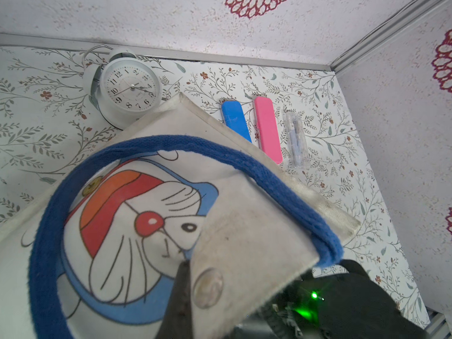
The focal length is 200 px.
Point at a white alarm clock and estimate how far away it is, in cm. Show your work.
Pixel: (120, 84)
Opposite edges: (91, 101), (143, 62)
Size in pixels = sqrt((143 - 91)^2 + (101 - 62)^2) = 65 px
Actual size: about 11.4 cm
Distance = focal length * actual size / size in pixels = 200 * 11.4 / 65 = 35.1 cm
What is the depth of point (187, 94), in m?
0.42
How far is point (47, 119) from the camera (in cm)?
32.3
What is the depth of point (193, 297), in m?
0.07
